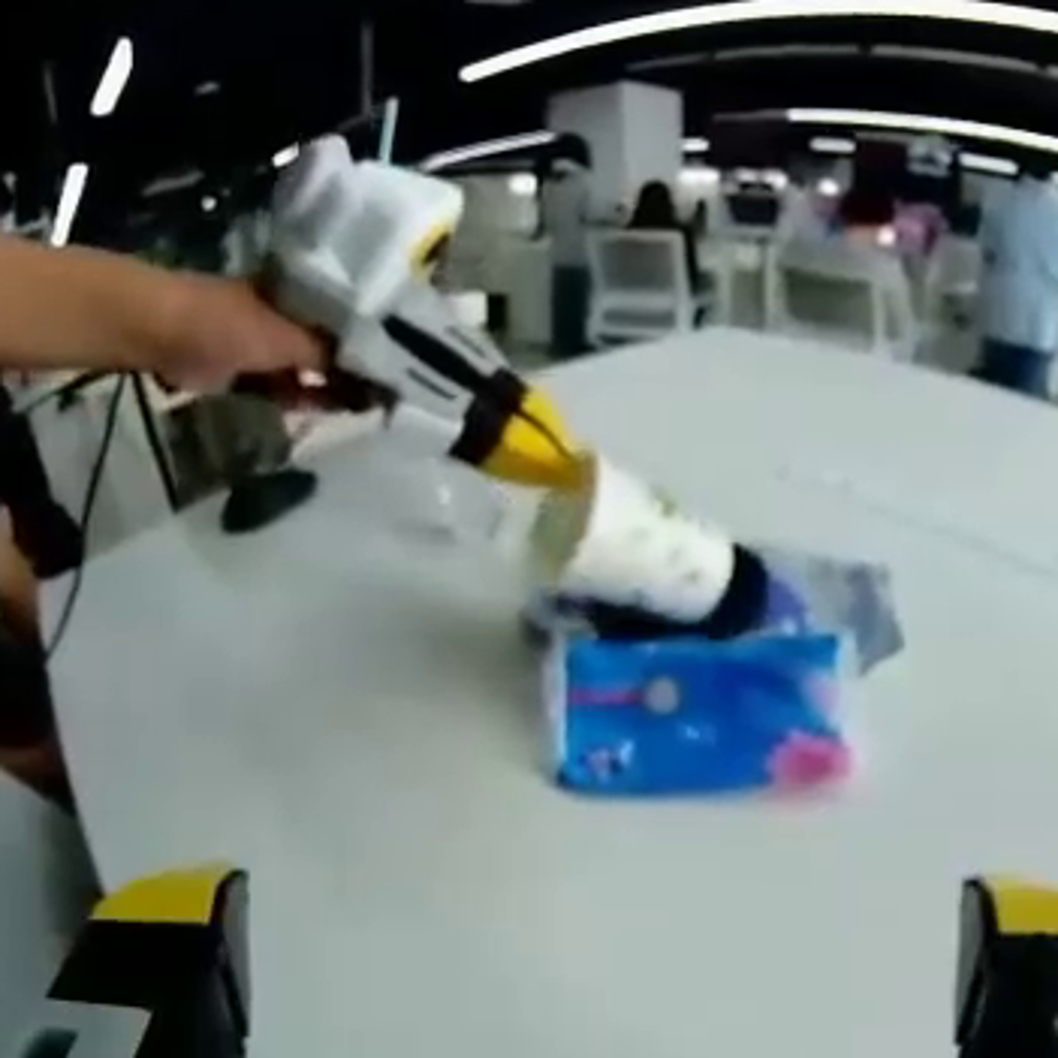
How much jaw opening does the paper cup require? Answer in a sentence.
Answer:
It's about 5.4 centimetres across.
longest dimension the paper cup
Answer in a sentence.
Answer:
It measures roughly 9.6 centimetres.
Which of the paper cup and the light blue shirt at (1035, 242) is at the front, depth-wise? Answer in a sentence.
Answer:
I'd say the paper cup.
How far do you reckon the light blue shirt at (1035, 242) is from the paper cup at (613, 544)? Answer in a sentence.
Answer:
I get 258.1 centimetres.
Estimate the distance between the camera and the blue tissue pack. Tell me briefly.
Answer:
Approximately 29.1 centimetres.
